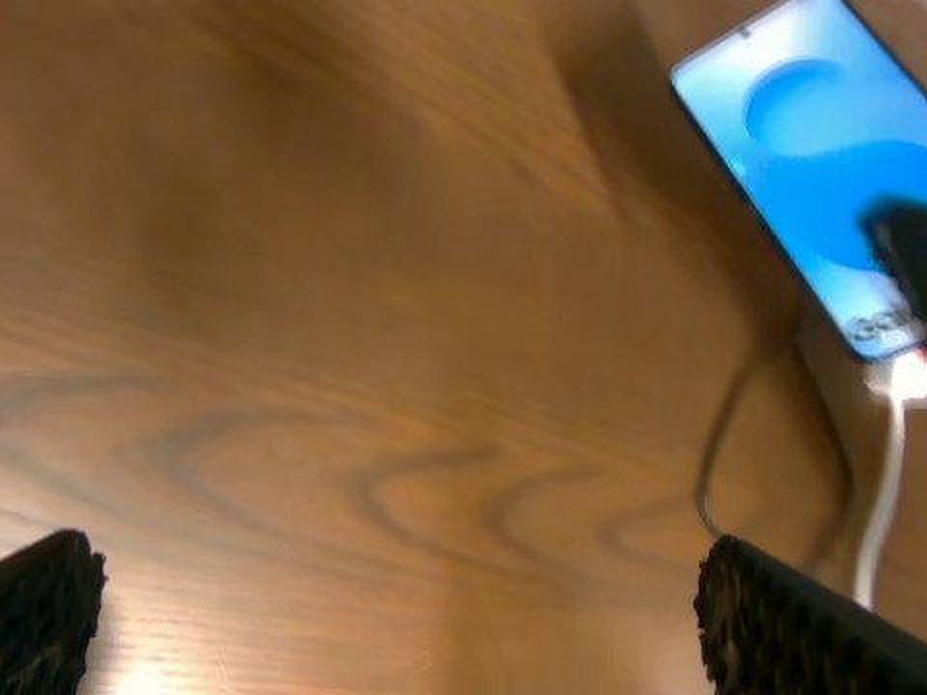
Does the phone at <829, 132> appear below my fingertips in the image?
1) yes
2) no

2

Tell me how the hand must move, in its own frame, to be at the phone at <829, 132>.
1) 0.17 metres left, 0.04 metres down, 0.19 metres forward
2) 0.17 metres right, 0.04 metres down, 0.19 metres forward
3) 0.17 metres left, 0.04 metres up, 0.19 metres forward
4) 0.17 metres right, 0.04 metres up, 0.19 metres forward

4

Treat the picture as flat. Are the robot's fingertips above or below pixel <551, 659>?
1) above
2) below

1

